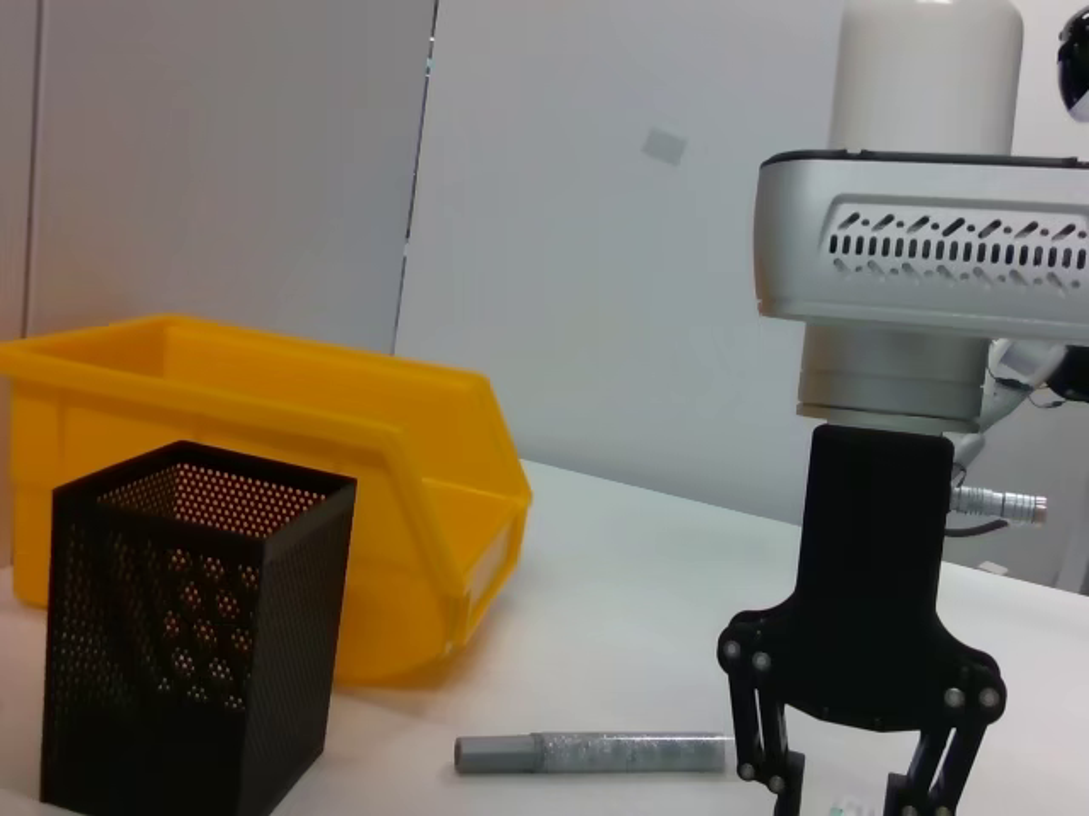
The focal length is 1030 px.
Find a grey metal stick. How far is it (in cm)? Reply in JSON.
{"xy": [594, 752], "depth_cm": 41.6}
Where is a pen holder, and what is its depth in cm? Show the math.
Pixel: (188, 646)
Opposite edges: (46, 624), (337, 637)
Size in the image = √((337 - 46)² + (637 - 624)²) = 291 px
True size ≈ 9.8 cm
Depth = focal length · true size / size in the image = 1030 · 9.8 / 291 = 34.7 cm
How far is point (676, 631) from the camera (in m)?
0.57
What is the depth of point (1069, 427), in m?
2.28
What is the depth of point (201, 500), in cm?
39.3
